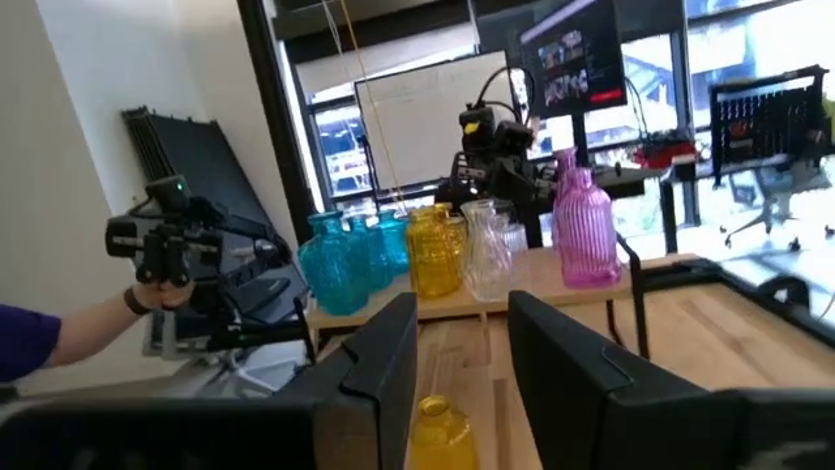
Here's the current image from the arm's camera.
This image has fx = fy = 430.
<question>A tray lid slides in from the camera's right side. Which is hidden last: the amber vase near (433, 260) or the pink vase near (587, 235)?</question>
<answer>the amber vase</answer>
<question>If this photo were printed and then turned round through a full circle, which side would the pink vase near (587, 235) be on, left or right?</question>
<answer>right</answer>
